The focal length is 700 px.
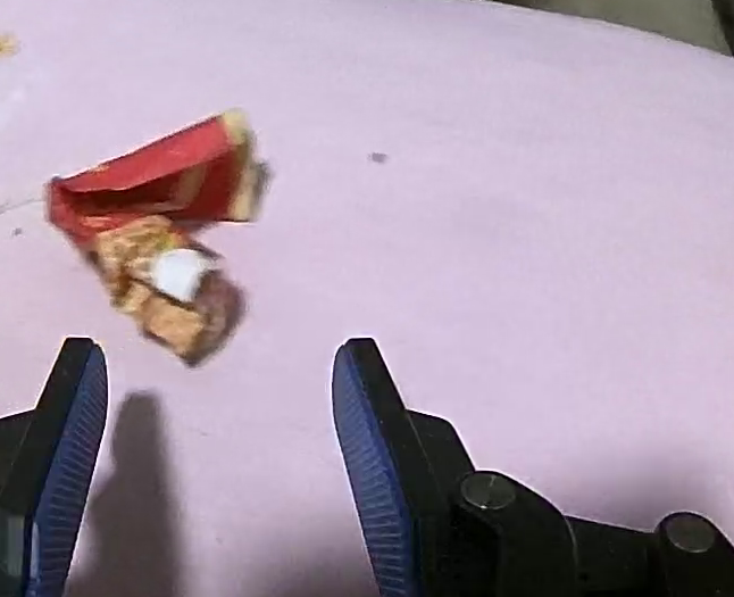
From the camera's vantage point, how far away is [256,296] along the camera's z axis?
14.9 cm

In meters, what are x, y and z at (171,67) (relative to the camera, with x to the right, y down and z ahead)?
(-0.057, -0.068, 0.192)

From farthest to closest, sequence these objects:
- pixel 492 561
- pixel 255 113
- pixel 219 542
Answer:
pixel 255 113 → pixel 219 542 → pixel 492 561

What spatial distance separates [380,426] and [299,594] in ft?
0.139

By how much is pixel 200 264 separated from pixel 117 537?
0.183ft

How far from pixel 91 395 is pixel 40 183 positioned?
0.310 ft

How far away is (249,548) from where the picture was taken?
11.9 cm

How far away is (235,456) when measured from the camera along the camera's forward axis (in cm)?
12.9

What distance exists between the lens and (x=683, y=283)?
14.3 centimetres

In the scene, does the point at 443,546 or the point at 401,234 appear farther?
the point at 401,234

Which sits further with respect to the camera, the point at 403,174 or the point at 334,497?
the point at 403,174

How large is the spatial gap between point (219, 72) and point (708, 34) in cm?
103.5

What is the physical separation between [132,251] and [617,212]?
10.8 cm

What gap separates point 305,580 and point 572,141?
118 mm

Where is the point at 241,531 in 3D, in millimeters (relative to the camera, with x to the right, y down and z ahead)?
(-21, 43, 121)

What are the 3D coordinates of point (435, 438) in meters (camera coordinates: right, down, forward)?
(0.010, 0.019, 0.092)

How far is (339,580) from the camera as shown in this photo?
0.116 m

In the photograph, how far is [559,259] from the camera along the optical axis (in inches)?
5.88

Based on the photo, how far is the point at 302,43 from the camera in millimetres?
196

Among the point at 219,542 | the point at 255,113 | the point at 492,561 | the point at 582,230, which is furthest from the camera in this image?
the point at 255,113

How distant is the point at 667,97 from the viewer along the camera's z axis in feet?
0.579

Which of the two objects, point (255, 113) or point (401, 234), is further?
point (255, 113)

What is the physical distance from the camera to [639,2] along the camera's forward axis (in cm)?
101.9
